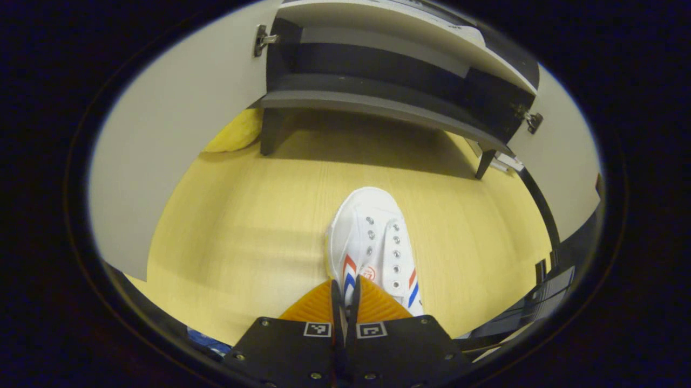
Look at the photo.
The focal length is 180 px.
**From where this photo was taken, how far away is the spot at (354, 288)? [centimeters] Number only.**
11.4

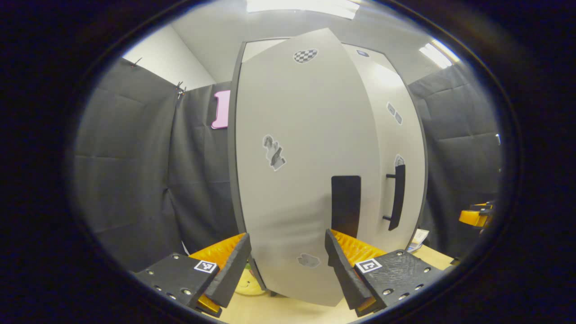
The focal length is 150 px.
**From where this photo was taken, how far away is the spot at (176, 146)? [centimeters] Number only.**
76.6

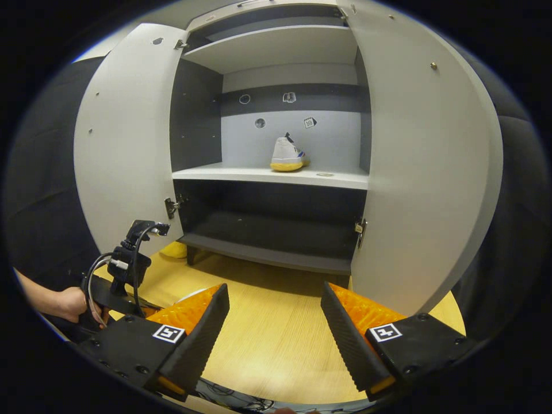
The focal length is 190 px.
**From where this photo was taken, how far away is the spot at (233, 328)? [centimeters] Number only.**
29.0

